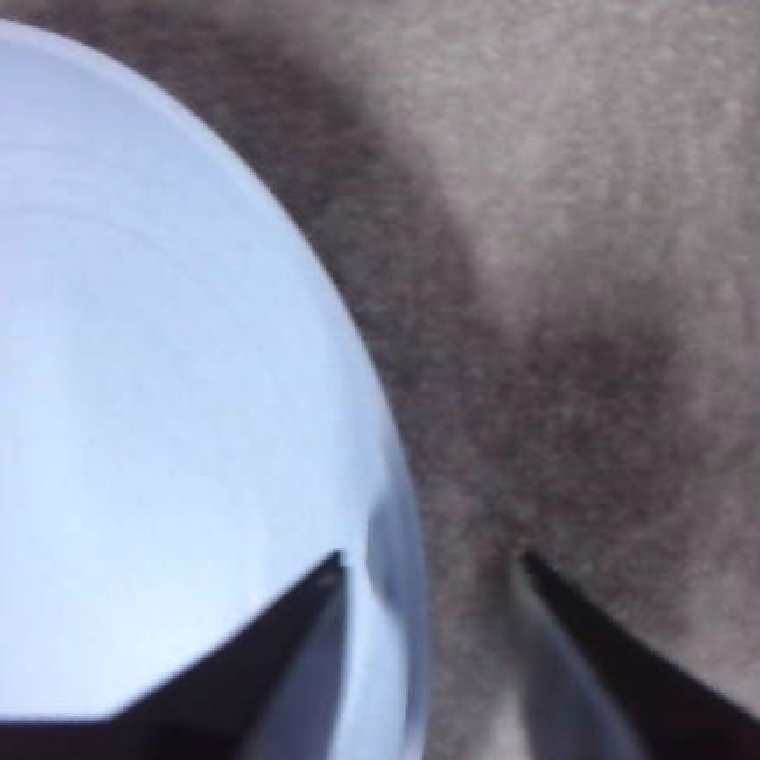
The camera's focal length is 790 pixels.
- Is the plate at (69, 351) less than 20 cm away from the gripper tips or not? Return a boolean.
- True
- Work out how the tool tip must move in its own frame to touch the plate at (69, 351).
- 6.9 cm left, 3.0 cm up and 3.9 cm forward
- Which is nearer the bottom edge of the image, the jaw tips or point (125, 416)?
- The jaw tips
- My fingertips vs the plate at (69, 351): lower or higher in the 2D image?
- Lower
